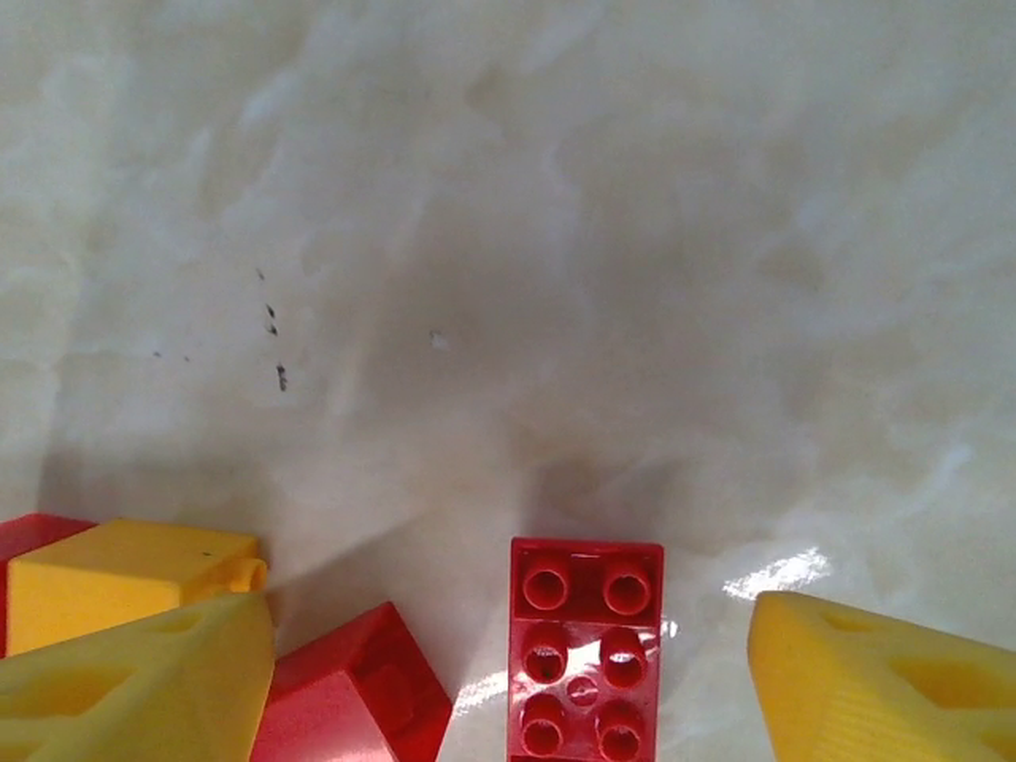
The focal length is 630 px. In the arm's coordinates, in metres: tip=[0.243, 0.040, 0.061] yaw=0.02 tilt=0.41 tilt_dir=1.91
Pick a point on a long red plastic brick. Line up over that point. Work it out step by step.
Long red plastic brick: pixel (588, 599)
Spot straight below the gripper: (535, 543)
Error right in the image: about 0.012 m
Error up in the image: about -0.011 m
Image right, in the arm's axes = (cos(yaw), sin(yaw)) = (cos(0.02), sin(0.02)) = (1.000, 0.020)
Image up, in the arm's axes = (-sin(yaw), cos(yaw)) = (-0.020, 1.000)
Move = error right * image right + error up * image up = 0.012 * (1.000, 0.020) + (-0.011) * (-0.020, 1.000) = (0.012, -0.011) m
Goal = tip + move = (0.243, 0.040) + (0.012, -0.011) = (0.255, 0.029) m
Length of the move = sqrt(0.012^2 + (-0.011)^2) = 0.016 m
Lined up before the move (within 0.02 m)? 0.016 < 0.02, so yes
